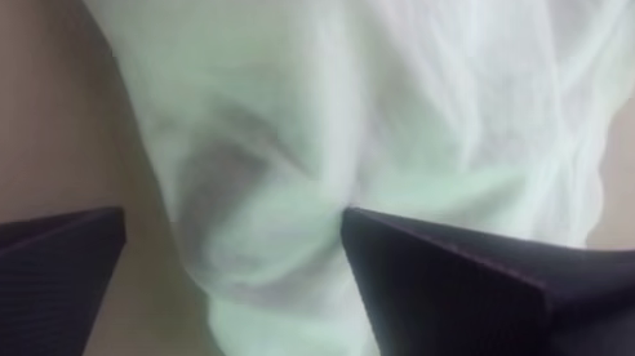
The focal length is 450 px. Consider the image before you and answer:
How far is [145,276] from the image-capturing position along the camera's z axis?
13.9 centimetres

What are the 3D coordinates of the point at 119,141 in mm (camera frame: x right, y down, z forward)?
(-65, -11, 136)

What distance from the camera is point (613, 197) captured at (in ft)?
0.647

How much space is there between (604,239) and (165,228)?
0.208 m

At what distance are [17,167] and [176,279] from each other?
6.7cm

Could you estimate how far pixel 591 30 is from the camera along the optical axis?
0.493 ft

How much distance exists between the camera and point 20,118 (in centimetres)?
12.7

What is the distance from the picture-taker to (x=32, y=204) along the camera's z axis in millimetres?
128

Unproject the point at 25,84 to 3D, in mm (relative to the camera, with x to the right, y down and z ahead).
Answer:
(-100, -30, 127)

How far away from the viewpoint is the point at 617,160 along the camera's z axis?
0.199 metres

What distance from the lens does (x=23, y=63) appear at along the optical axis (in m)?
0.126

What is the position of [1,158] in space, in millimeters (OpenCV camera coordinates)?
(-107, -3, 125)

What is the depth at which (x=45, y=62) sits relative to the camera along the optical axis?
129 millimetres

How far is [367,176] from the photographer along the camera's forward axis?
0.381 feet

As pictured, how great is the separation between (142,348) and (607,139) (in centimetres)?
22.9
